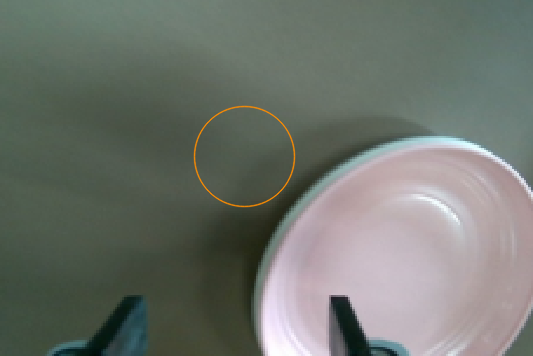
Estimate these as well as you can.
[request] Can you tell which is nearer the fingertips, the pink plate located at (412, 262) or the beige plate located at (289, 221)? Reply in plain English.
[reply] Of the pink plate located at (412, 262) and the beige plate located at (289, 221), the manipulator's fingertips sit nearer to the beige plate.
